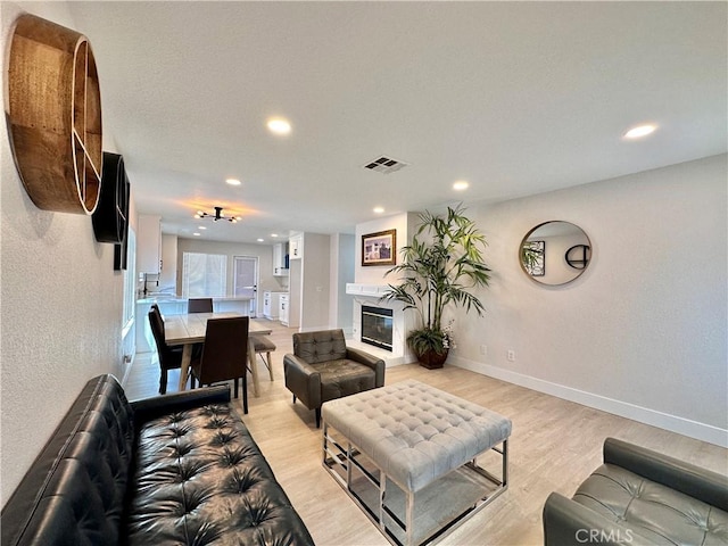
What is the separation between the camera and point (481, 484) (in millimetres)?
1931

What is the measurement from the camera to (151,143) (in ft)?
7.75

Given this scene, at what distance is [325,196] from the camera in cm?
379

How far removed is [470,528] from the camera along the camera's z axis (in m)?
1.58

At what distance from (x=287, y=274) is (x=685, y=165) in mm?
8718

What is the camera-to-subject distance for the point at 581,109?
1.79 m

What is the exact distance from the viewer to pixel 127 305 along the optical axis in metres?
3.94

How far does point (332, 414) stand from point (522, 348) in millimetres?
2908

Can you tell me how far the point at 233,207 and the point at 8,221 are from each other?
408 cm

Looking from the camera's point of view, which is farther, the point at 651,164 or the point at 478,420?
the point at 651,164

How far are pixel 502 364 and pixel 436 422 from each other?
2602mm

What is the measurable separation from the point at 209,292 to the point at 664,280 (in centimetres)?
1018

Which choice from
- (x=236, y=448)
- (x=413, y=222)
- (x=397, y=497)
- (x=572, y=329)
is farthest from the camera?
(x=413, y=222)

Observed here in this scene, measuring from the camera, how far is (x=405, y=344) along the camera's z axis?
15.1ft

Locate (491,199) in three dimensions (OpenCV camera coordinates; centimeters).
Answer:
(176, -101, 388)

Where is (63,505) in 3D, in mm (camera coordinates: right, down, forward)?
(-818, 633, 769)

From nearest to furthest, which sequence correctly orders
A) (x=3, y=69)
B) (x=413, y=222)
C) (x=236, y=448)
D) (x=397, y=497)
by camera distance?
1. (x=3, y=69)
2. (x=236, y=448)
3. (x=397, y=497)
4. (x=413, y=222)

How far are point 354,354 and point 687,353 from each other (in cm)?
313

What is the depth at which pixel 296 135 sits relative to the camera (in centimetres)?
217

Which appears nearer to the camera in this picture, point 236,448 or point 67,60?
point 67,60

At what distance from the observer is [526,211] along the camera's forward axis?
3742 millimetres

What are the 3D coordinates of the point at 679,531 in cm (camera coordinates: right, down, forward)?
(124, 101, 111)

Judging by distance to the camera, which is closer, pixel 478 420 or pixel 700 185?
pixel 478 420
